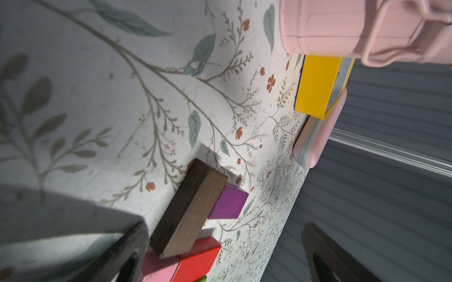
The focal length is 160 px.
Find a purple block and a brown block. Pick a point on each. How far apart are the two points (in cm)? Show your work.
Purple block: at (228, 207), depth ≈ 14.6 cm
Brown block: at (179, 226), depth ≈ 9.9 cm
Gap in the image plane ≈ 3.2 cm
Depth gap = 14.6 - 9.9 = 4.7 cm
Distance = sqrt(gap in the image plane^2 + depth gap^2) = sqrt(3.2^2 + 4.7^2) = 5.7 cm
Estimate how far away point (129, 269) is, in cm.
8.1
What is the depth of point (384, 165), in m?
0.615
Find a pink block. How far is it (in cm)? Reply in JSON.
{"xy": [157, 269], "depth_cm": 9.8}
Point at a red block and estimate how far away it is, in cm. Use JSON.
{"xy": [196, 261], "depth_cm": 13.3}
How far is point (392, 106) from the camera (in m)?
0.453
